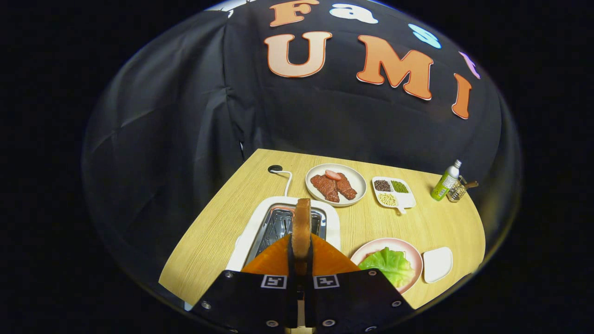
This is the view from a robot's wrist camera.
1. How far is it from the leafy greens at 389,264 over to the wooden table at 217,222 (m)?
approximately 0.432 meters
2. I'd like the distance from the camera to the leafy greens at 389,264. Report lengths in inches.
approximately 9.0 inches
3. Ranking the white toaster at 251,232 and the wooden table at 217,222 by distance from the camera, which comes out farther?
the wooden table
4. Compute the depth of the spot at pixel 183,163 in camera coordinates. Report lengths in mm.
approximately 562 millimeters
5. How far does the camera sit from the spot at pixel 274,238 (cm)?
approximately 18.2 centimeters
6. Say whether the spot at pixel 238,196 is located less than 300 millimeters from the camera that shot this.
no
